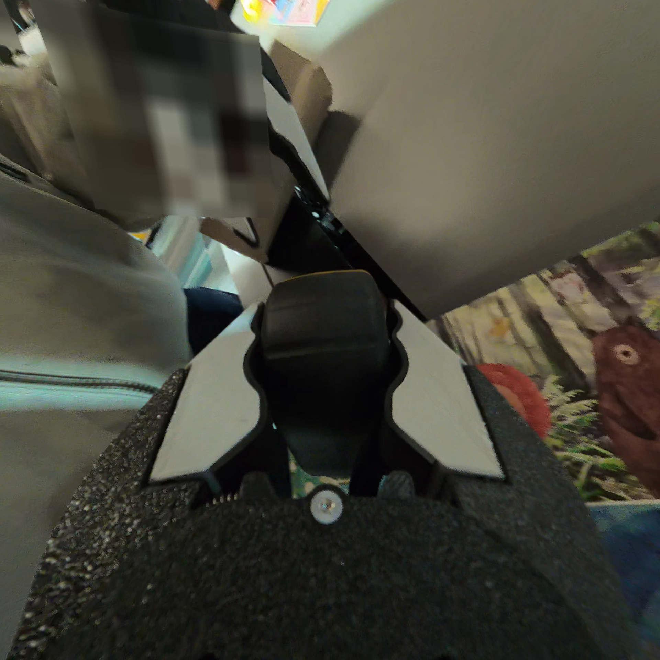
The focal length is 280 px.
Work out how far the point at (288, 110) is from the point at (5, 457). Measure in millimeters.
That's roughly 267 mm.
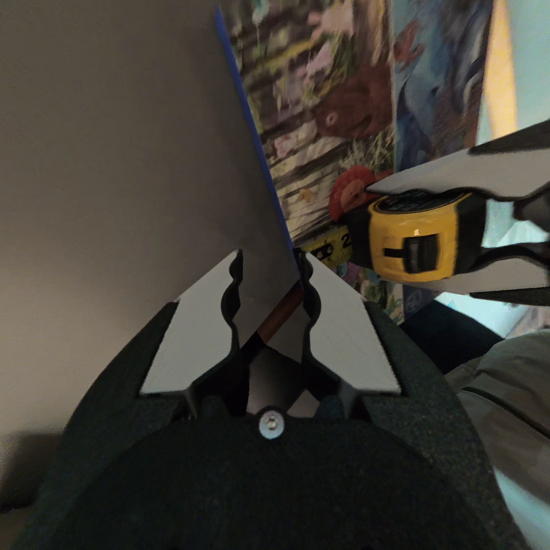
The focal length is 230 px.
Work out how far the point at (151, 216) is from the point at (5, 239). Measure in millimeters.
That's roughly 70 mm.
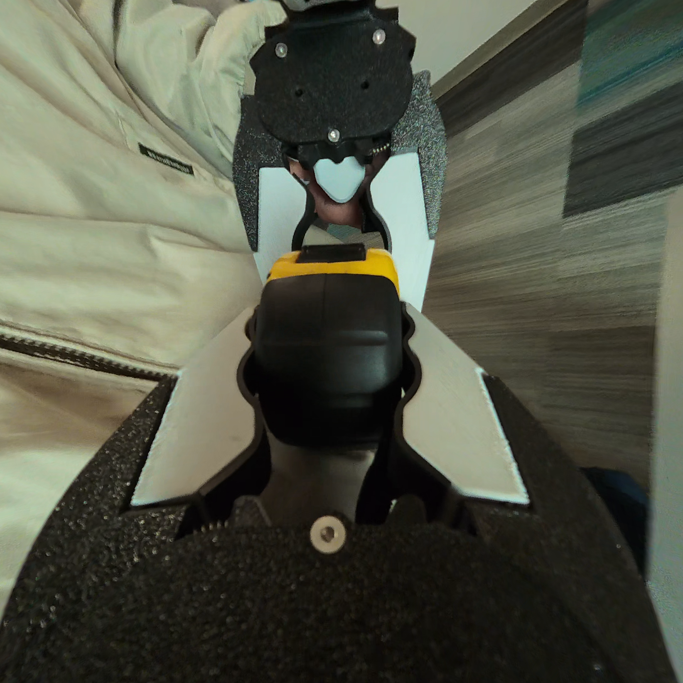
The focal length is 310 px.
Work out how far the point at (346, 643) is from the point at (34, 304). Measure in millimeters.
That's roughly 196 mm.
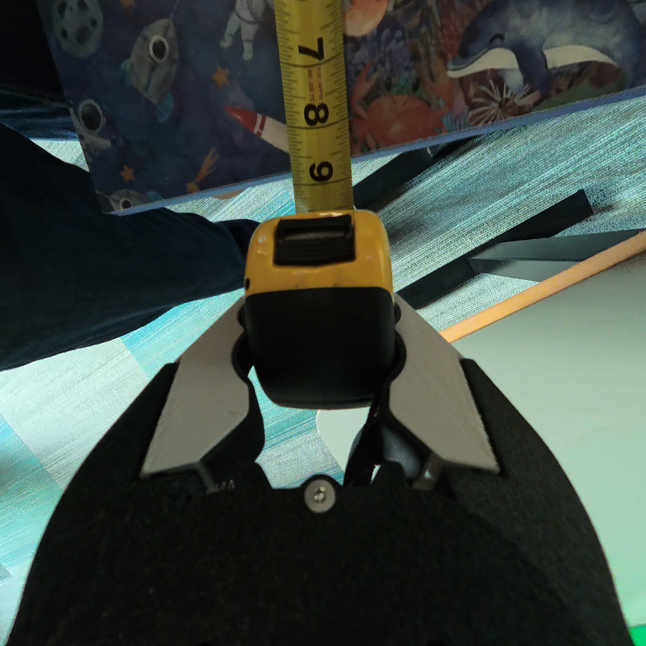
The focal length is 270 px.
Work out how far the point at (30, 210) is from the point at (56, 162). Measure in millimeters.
That's roughly 77 mm.
